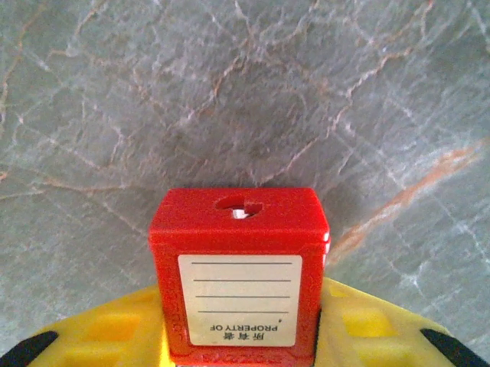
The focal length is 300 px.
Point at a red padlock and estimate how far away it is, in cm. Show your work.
Location: (239, 252)
Edges: (158, 277), (322, 277)
Span in pixels = 322 − 158 = 164 px
True span ≈ 3.7 cm
Depth = focal length × true span ÷ span in pixels = 300 × 3.7 ÷ 164 = 6.8 cm
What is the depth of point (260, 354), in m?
0.077
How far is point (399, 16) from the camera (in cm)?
6.4
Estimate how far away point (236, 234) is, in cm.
6.4
